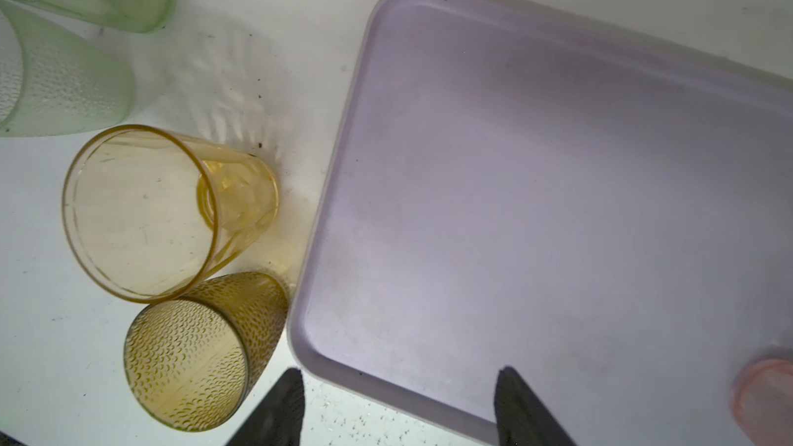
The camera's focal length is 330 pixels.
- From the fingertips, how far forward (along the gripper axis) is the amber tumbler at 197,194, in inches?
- I'd say 6.5 inches.
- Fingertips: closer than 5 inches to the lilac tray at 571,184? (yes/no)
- No
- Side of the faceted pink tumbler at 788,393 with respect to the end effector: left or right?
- Easy: right.
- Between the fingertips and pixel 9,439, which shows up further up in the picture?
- In the picture, the fingertips appear further up.
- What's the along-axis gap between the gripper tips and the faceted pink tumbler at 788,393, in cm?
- 6.2 centimeters.
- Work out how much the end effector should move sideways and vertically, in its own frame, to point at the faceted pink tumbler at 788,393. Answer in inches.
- It's 9.1 inches right and 3.9 inches down.
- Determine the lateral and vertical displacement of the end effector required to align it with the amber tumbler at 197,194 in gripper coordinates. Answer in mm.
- The gripper should go 151 millimeters left and 26 millimeters down.
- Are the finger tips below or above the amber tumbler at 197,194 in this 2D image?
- In the 2D image, the finger tips are below the amber tumbler at 197,194.
